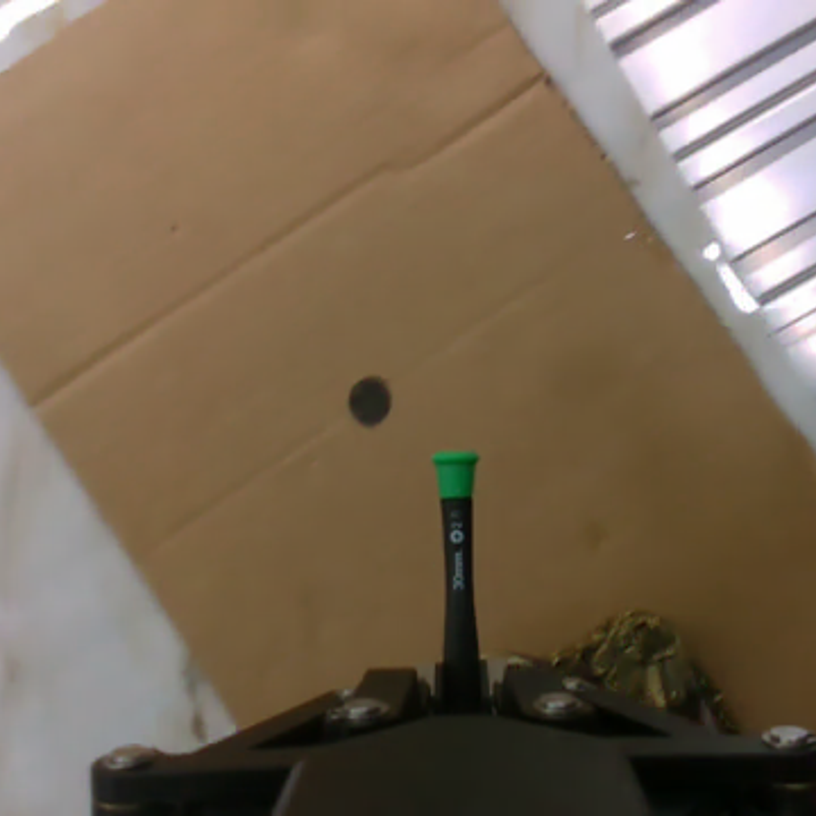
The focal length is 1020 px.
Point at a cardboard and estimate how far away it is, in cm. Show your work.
Pixel: (268, 202)
Endpoints: (205, 668), (712, 313)
Size in the image = √((712 − 205)² + (668 − 313)²) = 619 px
Actual size ≈ 29.0 cm
Depth = focal length × actual size / size in the image = 1020 × 29.0 / 619 = 47.8 cm
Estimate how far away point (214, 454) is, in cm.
48.5
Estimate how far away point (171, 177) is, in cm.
49.0
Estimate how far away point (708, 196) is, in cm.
49.1
